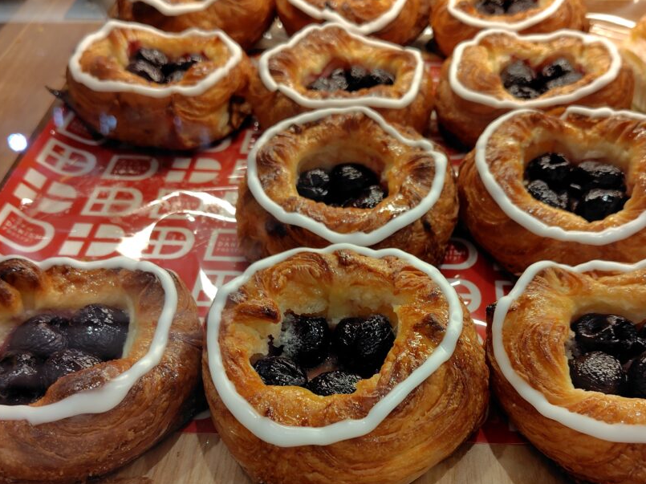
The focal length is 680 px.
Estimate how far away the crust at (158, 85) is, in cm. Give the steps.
Edge pixels: (65, 86), (250, 106)
Real span ≈ 9.4 cm
Apparent span = √((250 − 65)² + (106 − 86)²) = 186 px
Depth = focal length × real span / apparent span = 680 × 9.4 / 186 = 34.4 cm
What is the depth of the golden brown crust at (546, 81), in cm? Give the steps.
Edge pixels: (436, 115), (631, 67)
Real span ≈ 10.2 cm
Apparent span = √((631 − 436)² + (115 − 67)²) = 201 px
Depth = focal length × real span / apparent span = 680 × 10.2 / 201 = 34.5 cm
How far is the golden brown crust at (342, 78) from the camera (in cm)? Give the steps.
Edge pixels: (252, 81), (433, 85)
Real span ≈ 9.1 cm
Apparent span = √((433 − 252)² + (85 − 81)²) = 181 px
Depth = focal length × real span / apparent span = 680 × 9.1 / 181 = 34.2 cm
